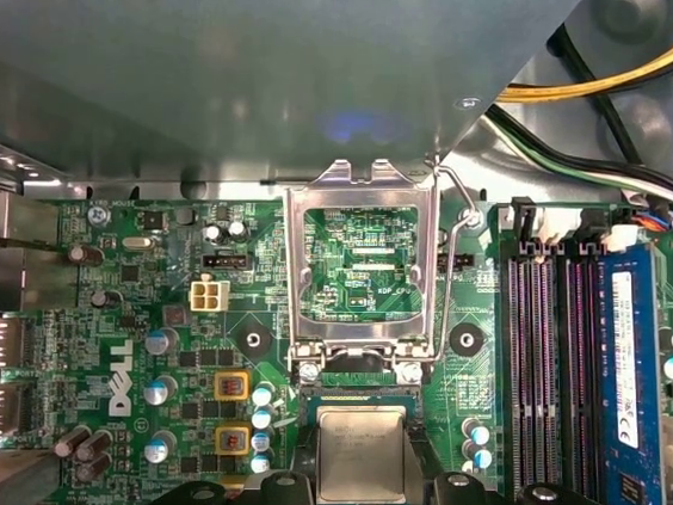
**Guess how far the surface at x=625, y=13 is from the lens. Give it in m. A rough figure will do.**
Close to 0.19 m.

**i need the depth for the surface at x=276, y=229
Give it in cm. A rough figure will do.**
17 cm or so.

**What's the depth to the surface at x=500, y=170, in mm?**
About 182 mm.

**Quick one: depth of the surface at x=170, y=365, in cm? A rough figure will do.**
Its depth is about 16 cm.

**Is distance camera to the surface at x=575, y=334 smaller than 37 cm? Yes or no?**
Yes.

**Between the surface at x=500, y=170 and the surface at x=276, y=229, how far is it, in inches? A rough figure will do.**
Around 3 in.

